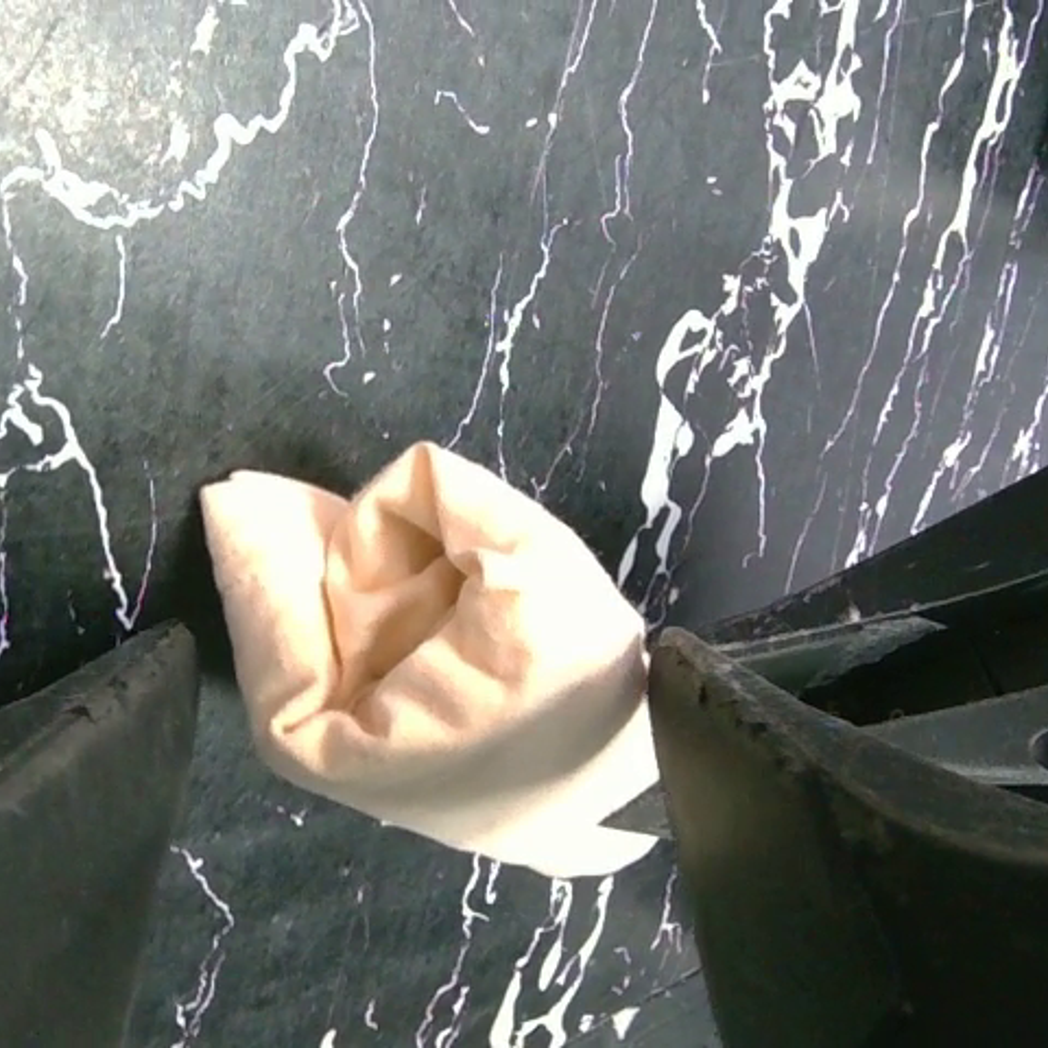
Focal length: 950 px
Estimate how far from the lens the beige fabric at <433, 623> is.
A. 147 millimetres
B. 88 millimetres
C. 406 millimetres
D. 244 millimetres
A.
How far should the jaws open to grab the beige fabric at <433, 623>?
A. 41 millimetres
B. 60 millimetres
B.
